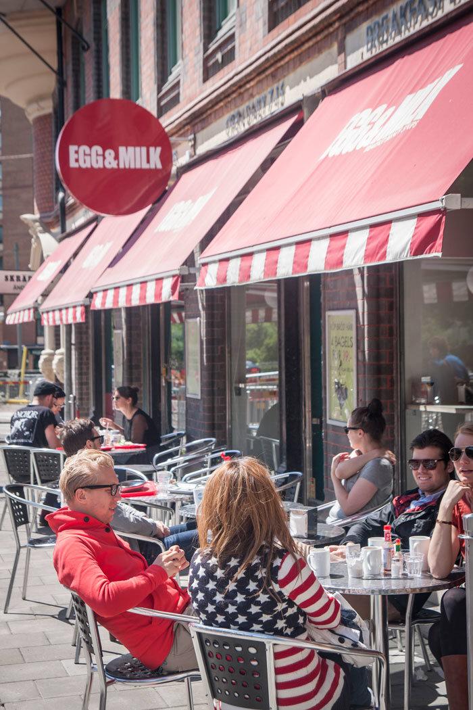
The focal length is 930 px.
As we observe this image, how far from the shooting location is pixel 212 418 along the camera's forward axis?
11281 millimetres

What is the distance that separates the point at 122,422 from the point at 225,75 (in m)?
7.86

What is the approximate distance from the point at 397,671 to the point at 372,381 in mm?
2719

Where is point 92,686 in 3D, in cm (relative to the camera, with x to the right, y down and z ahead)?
(-72, 165, 464)

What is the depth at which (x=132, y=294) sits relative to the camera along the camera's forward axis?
9.42 m

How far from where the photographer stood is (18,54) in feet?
75.5

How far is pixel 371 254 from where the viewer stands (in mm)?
4820

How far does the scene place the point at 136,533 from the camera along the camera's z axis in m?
5.41

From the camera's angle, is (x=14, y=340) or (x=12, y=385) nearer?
(x=12, y=385)

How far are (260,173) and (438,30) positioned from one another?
13.2 feet

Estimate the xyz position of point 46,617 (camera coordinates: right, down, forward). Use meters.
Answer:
(-1.30, 1.78, 6.35)

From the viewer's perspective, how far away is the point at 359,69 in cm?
738

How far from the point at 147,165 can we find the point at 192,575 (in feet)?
27.0

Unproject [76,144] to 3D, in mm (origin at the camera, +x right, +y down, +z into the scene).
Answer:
(-1884, -2471, 10938)

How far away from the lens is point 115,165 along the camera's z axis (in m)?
11.0

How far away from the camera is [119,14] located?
1572 cm

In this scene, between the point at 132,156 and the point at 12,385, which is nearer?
the point at 132,156

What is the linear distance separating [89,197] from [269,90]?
277cm

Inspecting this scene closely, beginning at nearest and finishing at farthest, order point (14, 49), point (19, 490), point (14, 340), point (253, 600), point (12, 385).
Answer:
point (253, 600) → point (19, 490) → point (14, 49) → point (12, 385) → point (14, 340)

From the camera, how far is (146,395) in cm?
1537

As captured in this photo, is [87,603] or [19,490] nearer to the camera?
[87,603]

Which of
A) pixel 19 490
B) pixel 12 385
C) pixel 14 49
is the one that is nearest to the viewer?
pixel 19 490

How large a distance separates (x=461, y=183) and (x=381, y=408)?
5.88 feet
